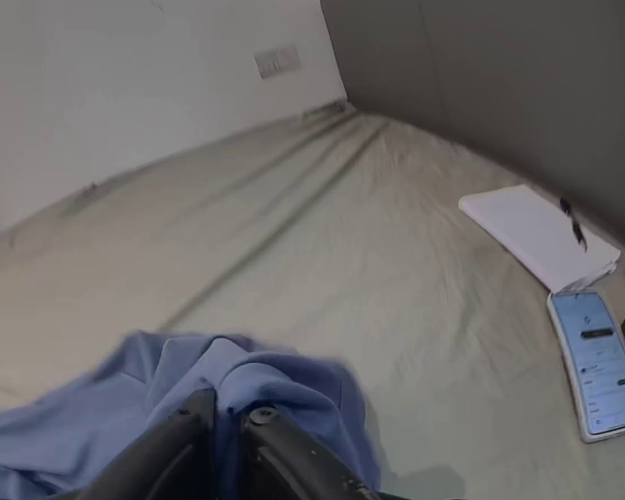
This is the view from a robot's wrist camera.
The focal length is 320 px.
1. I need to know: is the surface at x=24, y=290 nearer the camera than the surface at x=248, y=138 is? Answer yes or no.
yes
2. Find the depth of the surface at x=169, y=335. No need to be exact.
I'd say 34 cm.
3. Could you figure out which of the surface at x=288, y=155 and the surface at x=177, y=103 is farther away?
The surface at x=177, y=103, by depth.
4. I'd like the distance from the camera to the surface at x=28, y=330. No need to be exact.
Around 39 cm.
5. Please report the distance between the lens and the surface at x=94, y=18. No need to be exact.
Approximately 88 cm.
